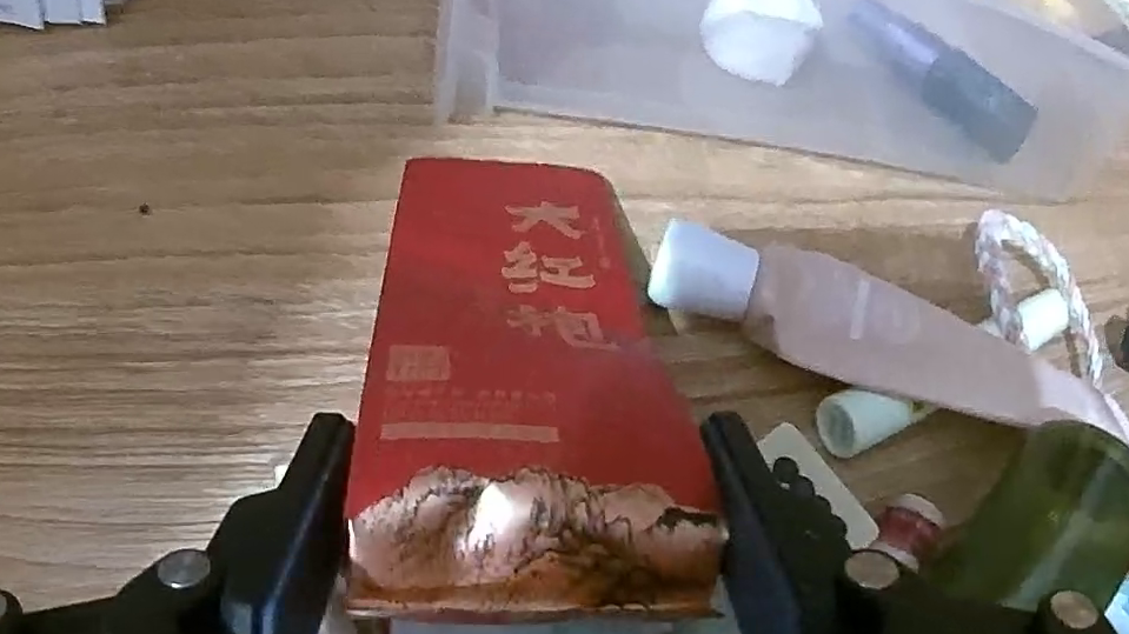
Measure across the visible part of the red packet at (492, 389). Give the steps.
Real span ≈ 5.1 cm
Edge pixels: (364, 389), (675, 389)
Span in pixels = 675 − 364 = 311 px
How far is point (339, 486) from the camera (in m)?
0.097
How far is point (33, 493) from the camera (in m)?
0.122
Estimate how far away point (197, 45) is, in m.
0.214
